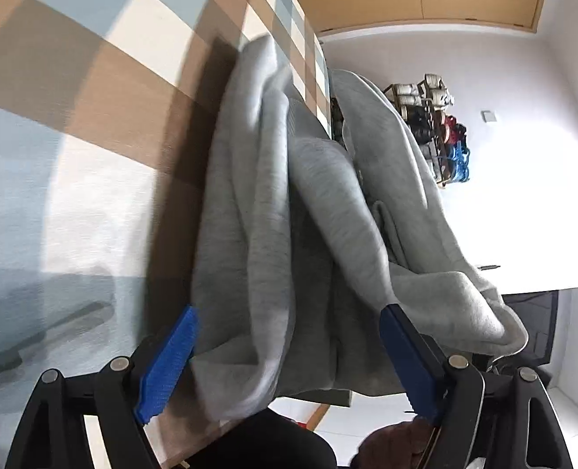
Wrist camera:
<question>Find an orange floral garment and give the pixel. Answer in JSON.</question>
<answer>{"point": null}</answer>
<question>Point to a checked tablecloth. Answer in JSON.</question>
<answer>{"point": [67, 112]}</answer>
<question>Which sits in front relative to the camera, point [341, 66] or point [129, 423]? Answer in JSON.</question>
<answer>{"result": "point [129, 423]"}</answer>
